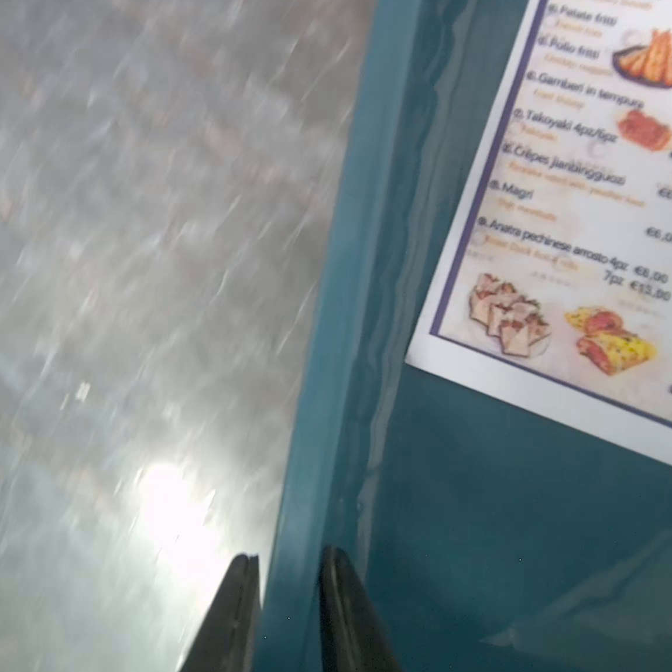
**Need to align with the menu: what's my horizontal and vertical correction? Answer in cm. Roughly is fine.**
Right by 11 cm, then up by 5 cm.

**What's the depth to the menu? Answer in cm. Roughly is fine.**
About 12 cm.

